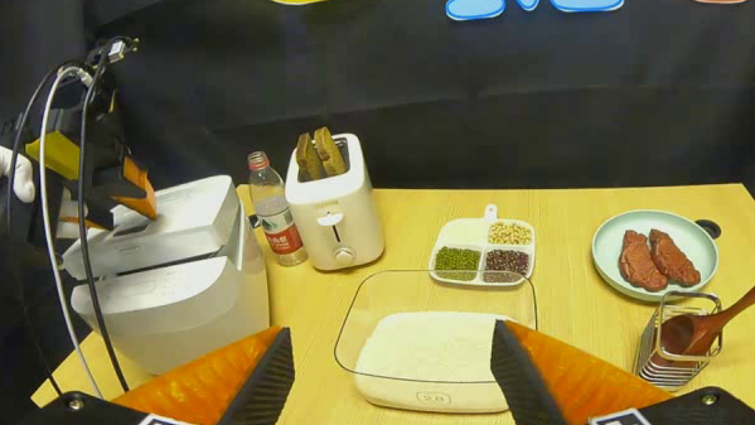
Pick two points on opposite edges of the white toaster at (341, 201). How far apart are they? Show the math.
Actual size ≈ 11.6 cm
Edges: (292, 213), (372, 194)
Apparent size = √((372 − 292)² + (213 − 194)²) = 82 px
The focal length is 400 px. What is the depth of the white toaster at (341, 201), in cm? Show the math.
Depth = focal length × actual size ÷ apparent size = 400 × 11.6 ÷ 82 = 56.6 cm
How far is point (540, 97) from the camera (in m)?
0.745
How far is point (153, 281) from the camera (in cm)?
40.4
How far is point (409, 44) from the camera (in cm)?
75.0
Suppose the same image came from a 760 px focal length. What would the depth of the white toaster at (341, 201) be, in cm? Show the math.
Depth = focal length × actual size ÷ apparent size = 760 × 11.6 ÷ 82 = 107.5 cm
